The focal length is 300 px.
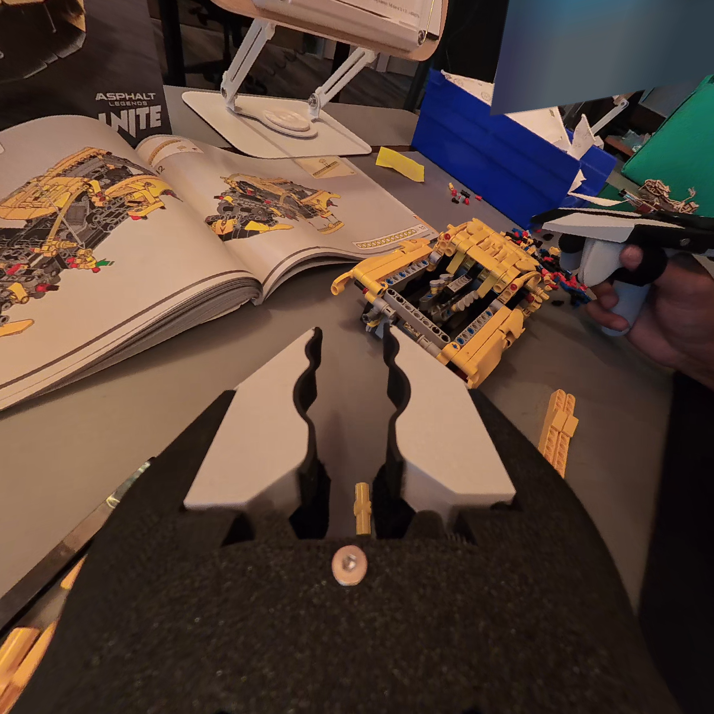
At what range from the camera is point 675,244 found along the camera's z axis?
0.789 ft

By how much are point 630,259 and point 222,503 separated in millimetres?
343

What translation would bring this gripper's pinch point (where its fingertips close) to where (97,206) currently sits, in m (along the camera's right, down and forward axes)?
(-0.161, -0.079, 0.034)

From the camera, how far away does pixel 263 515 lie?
0.208 feet

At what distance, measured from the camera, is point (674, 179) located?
97.6 cm

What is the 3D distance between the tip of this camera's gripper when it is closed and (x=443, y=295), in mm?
101

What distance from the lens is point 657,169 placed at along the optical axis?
1001 mm

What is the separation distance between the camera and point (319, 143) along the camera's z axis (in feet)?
1.374

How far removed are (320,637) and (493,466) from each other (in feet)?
0.160

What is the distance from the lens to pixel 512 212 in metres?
0.469

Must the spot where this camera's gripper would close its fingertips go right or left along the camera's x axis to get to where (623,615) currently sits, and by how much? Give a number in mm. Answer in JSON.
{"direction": "right", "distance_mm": 42}

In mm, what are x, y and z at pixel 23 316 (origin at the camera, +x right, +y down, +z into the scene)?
(-174, -21, 156)

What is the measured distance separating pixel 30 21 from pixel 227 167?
13.1cm

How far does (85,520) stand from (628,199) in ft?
4.140

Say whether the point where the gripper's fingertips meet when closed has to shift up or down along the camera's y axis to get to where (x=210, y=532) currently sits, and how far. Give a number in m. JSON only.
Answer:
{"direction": "down", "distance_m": 0.048}

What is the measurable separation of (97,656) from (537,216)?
1.209ft

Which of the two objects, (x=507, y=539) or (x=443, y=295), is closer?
(x=507, y=539)

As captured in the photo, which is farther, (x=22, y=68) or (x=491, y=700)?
(x=22, y=68)

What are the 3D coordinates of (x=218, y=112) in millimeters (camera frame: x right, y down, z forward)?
(-176, -310, 379)

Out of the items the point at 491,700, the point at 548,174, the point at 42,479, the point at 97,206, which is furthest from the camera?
the point at 548,174

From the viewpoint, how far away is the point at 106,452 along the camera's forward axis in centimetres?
14.1

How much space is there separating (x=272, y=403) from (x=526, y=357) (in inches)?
10.53

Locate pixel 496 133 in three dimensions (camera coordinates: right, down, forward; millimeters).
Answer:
(203, -326, 436)

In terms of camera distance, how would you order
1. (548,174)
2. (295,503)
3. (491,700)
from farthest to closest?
1. (548,174)
2. (295,503)
3. (491,700)

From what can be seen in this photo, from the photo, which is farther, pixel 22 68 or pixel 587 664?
pixel 22 68

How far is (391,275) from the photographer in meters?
0.216

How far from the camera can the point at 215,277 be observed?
17.8 centimetres
